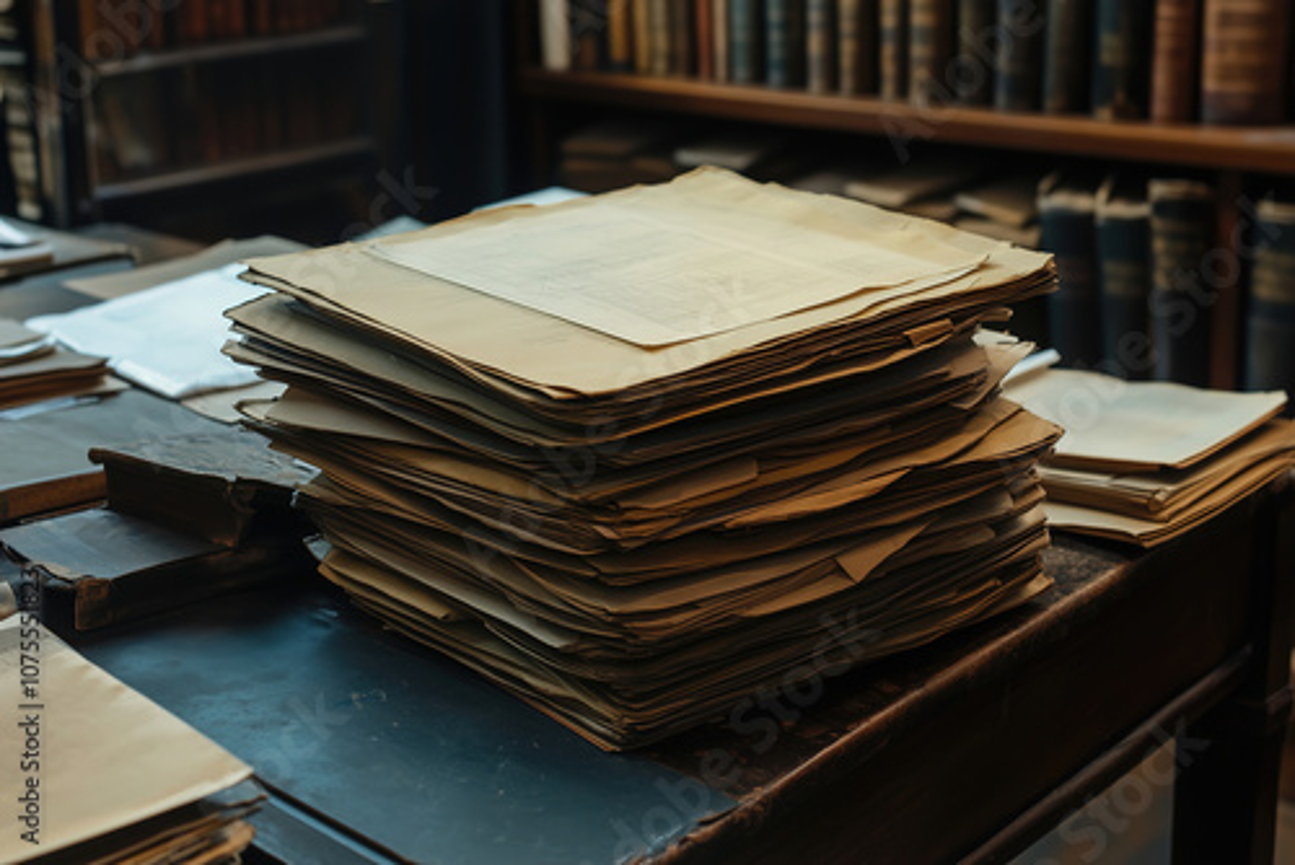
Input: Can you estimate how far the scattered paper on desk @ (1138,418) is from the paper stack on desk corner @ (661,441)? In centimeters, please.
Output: 51
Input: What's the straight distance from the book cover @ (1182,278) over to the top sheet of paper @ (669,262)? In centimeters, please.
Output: 129
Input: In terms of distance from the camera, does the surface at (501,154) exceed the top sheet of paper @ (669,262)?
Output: yep
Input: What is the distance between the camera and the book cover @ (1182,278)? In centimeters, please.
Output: 268
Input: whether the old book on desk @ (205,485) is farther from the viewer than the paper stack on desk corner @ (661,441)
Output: yep
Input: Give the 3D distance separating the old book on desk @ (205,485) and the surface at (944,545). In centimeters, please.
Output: 46
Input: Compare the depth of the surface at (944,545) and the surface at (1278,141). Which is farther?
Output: surface at (1278,141)
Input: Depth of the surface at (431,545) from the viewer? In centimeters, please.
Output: 147
